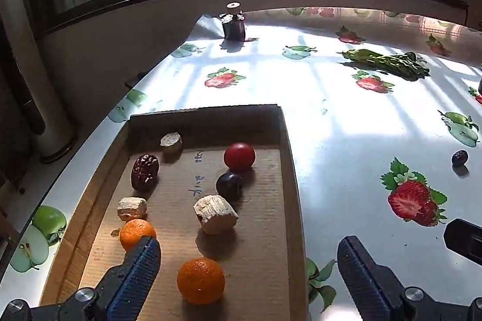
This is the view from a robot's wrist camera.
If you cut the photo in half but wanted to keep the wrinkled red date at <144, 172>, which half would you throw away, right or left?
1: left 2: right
2
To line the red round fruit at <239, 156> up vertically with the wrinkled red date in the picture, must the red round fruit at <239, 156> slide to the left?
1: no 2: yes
2
